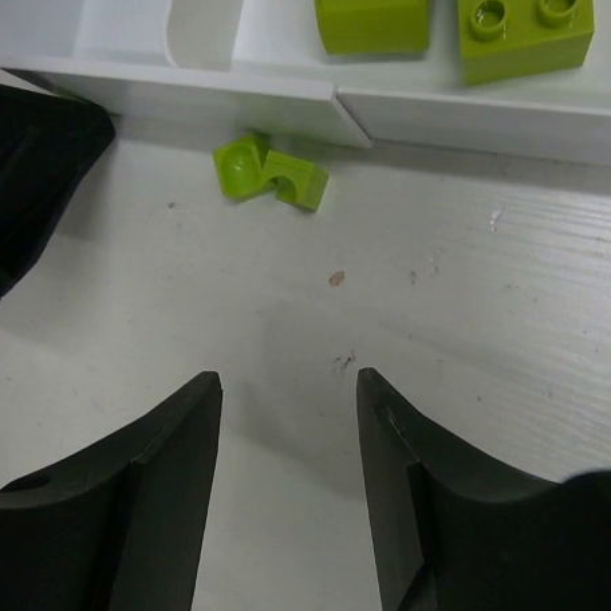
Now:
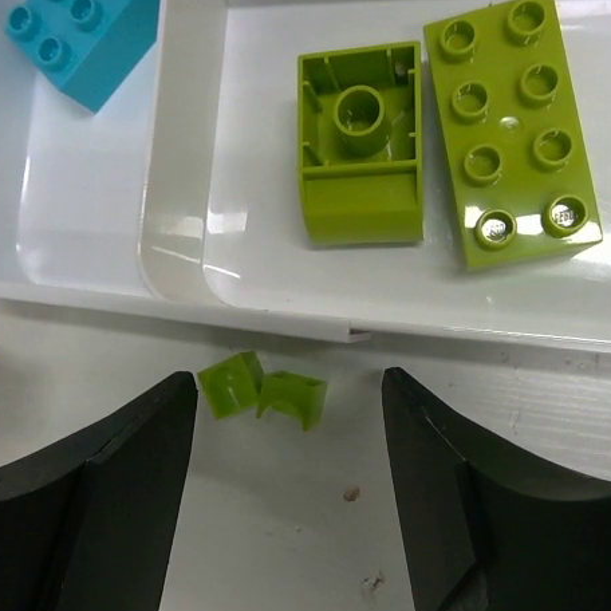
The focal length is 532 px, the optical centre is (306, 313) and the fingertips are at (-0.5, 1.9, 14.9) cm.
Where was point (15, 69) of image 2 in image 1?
out of view
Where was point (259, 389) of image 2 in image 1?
[263, 166]
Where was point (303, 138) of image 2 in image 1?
out of view
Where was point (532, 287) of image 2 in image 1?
[529, 99]
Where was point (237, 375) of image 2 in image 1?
[246, 156]
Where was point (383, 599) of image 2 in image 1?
[350, 375]
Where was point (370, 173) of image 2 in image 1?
out of view
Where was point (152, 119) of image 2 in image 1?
out of view
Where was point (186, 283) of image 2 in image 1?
[201, 56]
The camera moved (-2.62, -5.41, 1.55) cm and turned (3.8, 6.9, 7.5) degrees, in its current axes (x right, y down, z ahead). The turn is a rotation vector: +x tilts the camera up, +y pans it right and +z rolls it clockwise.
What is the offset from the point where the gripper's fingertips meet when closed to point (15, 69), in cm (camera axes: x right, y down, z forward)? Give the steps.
In image 1: out of view, so can't triangulate
Estimated depth ≈ 17.7 cm
Right of the camera ≈ -9.8 cm
Down from the camera ≈ -8.3 cm
From the fingertips = (right, down, depth) - fingertips = (-9.8, -8.3, 17.7) - (-0.5, 1.9, 14.9) = (-9.3, -10.2, 2.8) cm
Between the fingers? no
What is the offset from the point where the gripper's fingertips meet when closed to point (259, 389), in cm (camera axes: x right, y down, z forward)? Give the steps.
In image 1: (263, 166)
Lens distortion: small
With the camera's turn undone = (263, 166) rotated by (-3.8, -6.9, -7.5) degrees = (182, 212)
Parallax in y = 212 - 389 = -177 px
Pixels from centre = 212 - 313 = -101 px
Depth = (focal length × move down - pixels from centre × move ahead) / parallax = (532 × (-5.41) - (-101) × 1.55) / (-177) = (-2878.12 - (-156.55)) / (-177) = -2721.57 / (-177) = 15.4 cm
Right of the camera = (x - centre x) × depth / focal length = (259 - 306) × 15.4 / 532 = -1.4 cm
Down from the camera = (y - centre y) × depth / focal length = (389 - 313) × 15.4 / 532 = 2.2 cm
From the fingertips = (right, down, depth) - fingertips = (-1.4, 2.2, 15.4) - (-0.5, 1.9, 14.9) = (-0.9, 0.3, 0.5) cm
Between the fingers? yes
